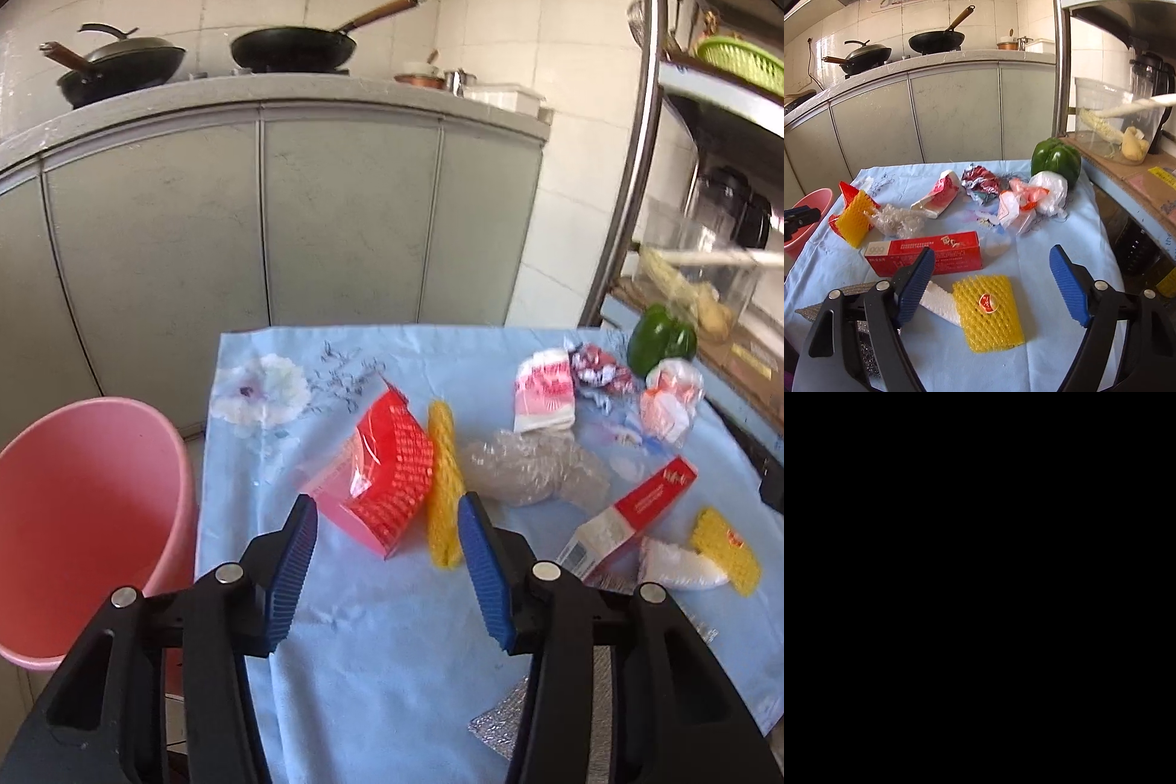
Prompt: How far is the green pepper seen at (1056,160) from where the picture was taken? Use a full sentence.
Response: In this image, the depth of the green pepper seen at (1056,160) is roughly 255mm.

Prompt: The white bag seen at (1051,195): more than 100mm from the lens or not? (yes/no)
Response: yes

Prompt: Guess how far the red sticker seen at (989,310) is from the lens. Use a full sentence.
Response: The distance from the camera to the red sticker seen at (989,310) is 138mm.

Prompt: What depth would a depth sensor at the camera report for the red-white cup seen at (939,193)? Use a full sentence.
Response: From the lens, the red-white cup seen at (939,193) is about 280mm away.

